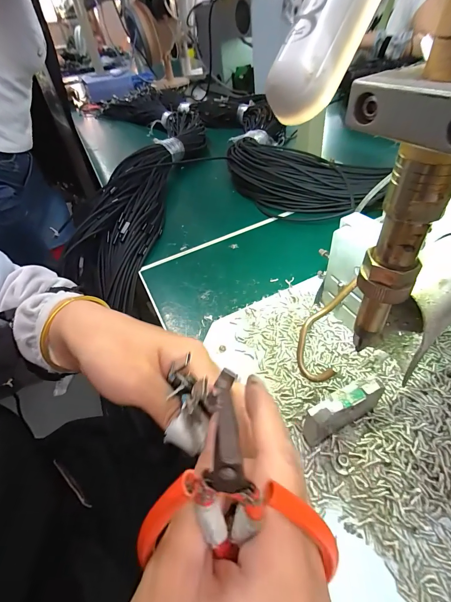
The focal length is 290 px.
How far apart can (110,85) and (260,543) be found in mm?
1589

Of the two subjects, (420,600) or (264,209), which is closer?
(420,600)

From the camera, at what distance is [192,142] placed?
1.855 ft

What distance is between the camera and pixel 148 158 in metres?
0.479

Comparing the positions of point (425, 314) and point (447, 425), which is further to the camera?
point (447, 425)

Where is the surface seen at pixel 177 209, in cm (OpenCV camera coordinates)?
(-10.7, -21.2, 61.9)

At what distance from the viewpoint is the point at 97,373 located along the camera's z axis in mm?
168

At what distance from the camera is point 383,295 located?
11.6 cm

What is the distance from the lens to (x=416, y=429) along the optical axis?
0.204 m

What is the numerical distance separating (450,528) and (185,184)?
59.2 centimetres

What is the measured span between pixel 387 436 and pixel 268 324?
11.5 centimetres

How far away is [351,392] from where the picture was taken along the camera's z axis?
0.190 meters

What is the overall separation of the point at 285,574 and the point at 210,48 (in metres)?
1.351

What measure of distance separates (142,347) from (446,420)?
19.7cm

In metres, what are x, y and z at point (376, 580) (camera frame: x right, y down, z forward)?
(0.074, 0.133, 0.173)

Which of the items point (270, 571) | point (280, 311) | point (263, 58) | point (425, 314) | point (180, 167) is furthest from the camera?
point (263, 58)

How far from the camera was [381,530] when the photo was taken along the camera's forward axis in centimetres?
18.2

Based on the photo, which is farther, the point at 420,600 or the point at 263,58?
the point at 263,58

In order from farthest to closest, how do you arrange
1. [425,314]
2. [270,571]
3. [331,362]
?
1. [331,362]
2. [425,314]
3. [270,571]

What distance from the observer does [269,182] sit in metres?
0.417

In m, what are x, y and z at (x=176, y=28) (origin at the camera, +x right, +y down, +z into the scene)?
(-0.204, -1.142, 1.043)

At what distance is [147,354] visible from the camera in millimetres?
168

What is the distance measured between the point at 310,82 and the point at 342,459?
0.669 ft
